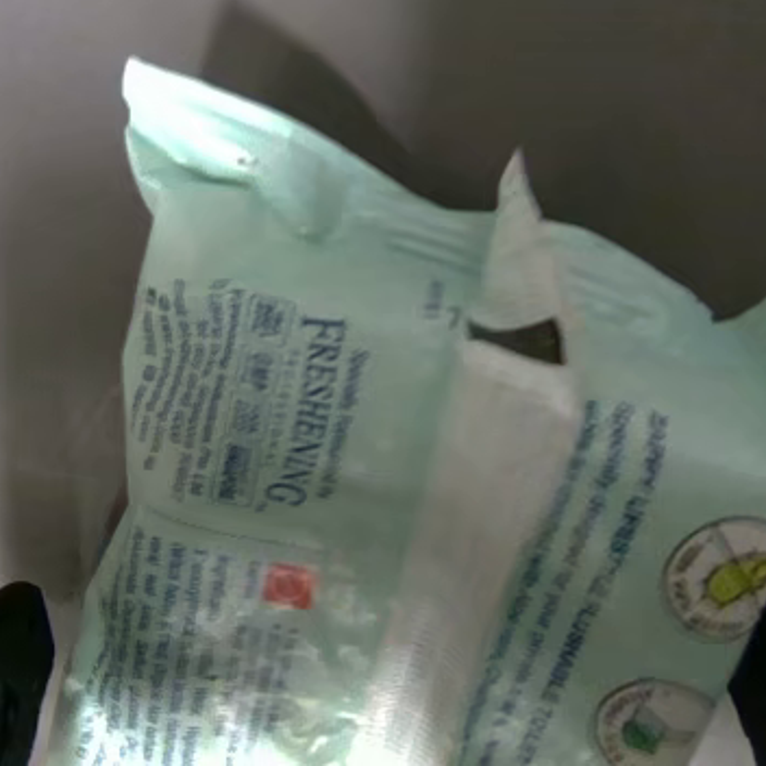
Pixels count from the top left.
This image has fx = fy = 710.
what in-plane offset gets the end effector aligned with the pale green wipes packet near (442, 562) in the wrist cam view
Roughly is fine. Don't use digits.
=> Right by one centimetre; up by two centimetres
